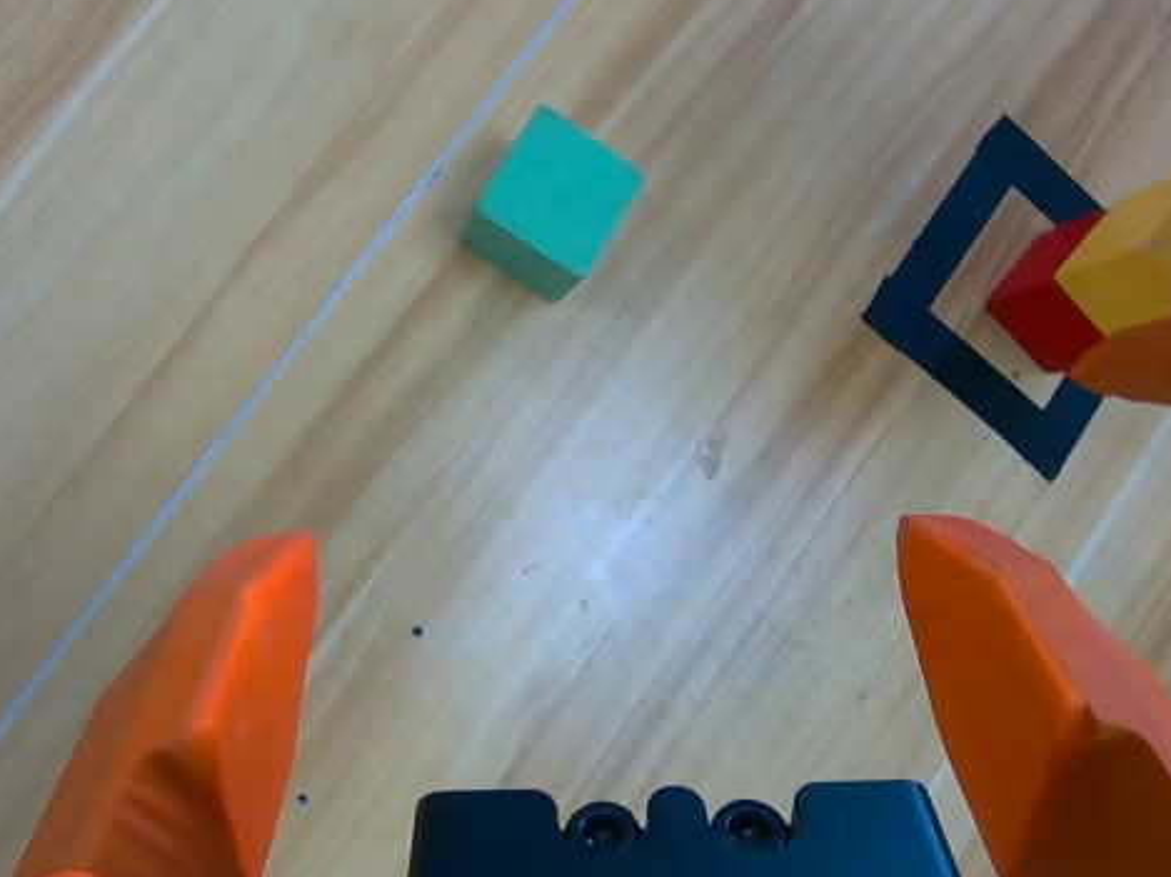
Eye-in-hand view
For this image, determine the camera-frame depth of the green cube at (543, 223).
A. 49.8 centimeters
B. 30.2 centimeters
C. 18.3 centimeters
B. 30.2 centimeters
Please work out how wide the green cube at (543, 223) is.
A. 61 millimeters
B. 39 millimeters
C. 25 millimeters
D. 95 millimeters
B. 39 millimeters
